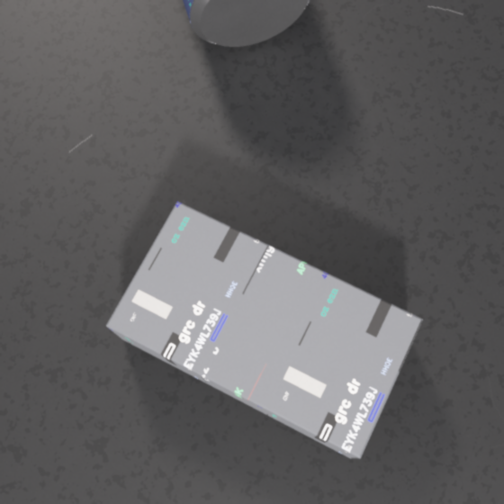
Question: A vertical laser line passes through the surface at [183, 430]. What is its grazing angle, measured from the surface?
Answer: Roughly 90°

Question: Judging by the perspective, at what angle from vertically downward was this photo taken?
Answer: Roughly 17°

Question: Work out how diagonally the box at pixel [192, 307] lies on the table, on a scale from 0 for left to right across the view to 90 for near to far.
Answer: Roughly 27°

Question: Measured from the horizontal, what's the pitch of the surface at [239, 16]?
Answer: Roughly 90°

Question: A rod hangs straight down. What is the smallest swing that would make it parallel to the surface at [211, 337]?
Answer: Roughly 90°

